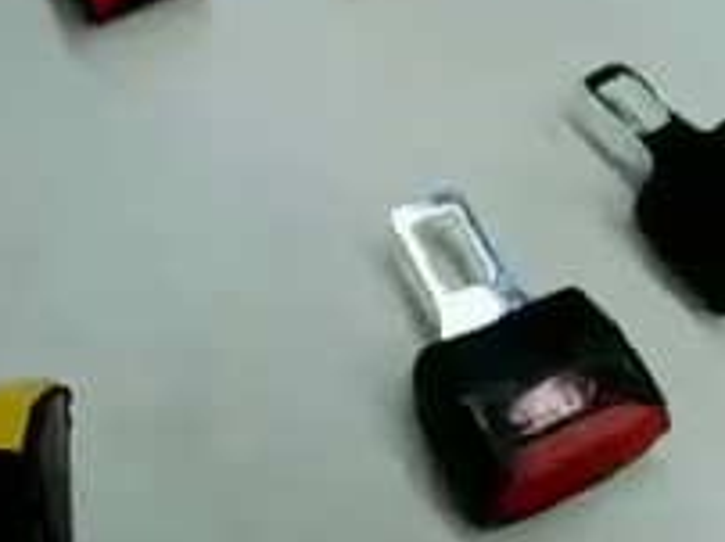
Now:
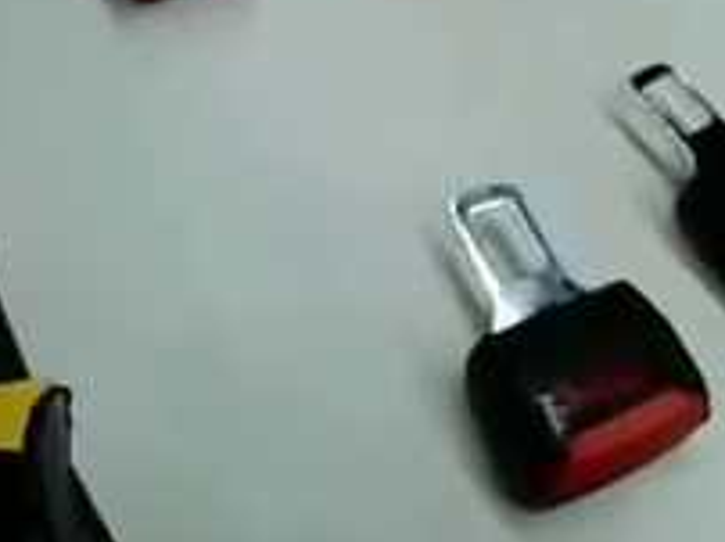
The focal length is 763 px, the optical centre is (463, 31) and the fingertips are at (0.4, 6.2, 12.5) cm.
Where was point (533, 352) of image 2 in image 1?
[481, 363]
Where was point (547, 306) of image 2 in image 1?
[494, 315]
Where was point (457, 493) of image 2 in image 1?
[408, 509]
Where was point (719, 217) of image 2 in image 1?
[678, 217]
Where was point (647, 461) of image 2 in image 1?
[604, 474]
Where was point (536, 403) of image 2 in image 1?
[482, 418]
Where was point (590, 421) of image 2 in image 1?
[538, 434]
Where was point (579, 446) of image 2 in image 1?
[527, 461]
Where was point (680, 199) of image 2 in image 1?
[638, 199]
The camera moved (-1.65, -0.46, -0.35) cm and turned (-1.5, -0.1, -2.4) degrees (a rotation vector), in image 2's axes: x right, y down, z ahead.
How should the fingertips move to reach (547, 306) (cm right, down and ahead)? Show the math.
In image 1: (494, 315)
Lens distortion: small
Without the rotation = (494, 315) rotated by (1.5, 0.1, 2.4) degrees = (484, 294)
Disparity in x = 484 - 547 = -63 px
Pixels from centre = 484 - 463 = 21 px
Depth = (focal length * move right - pixels from centre * move ahead) / disparity = (763 * (-1.65) - 21 * (-0.35)) / (-63) = (-1258.95 - (-7.35)) / (-63) = -1251.6 / (-63) = 19.9 cm
Right of the camera: about 2.3 cm
Down from the camera: about 7.5 cm
From the fingertips = (right, down, depth) - fingertips = (2.3, 7.5, 19.9) - (0.4, 6.2, 12.5) = (1.9, 1.3, 7.4) cm
If I closed now, would that point be between the fingertips? no
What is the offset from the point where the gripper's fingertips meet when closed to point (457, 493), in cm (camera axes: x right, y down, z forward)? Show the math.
In image 1: (408, 509)
Lens distortion: too large to triangulate
Depth by eye: about 16.6 cm
Right of the camera: about -0.2 cm
Down from the camera: about 11.6 cm
From the fingertips = (right, down, depth) - fingertips = (-0.2, 11.6, 16.6) - (0.4, 6.2, 12.5) = (-0.6, 5.4, 4.1) cm
If I closed now, would that point be between the fingertips? no
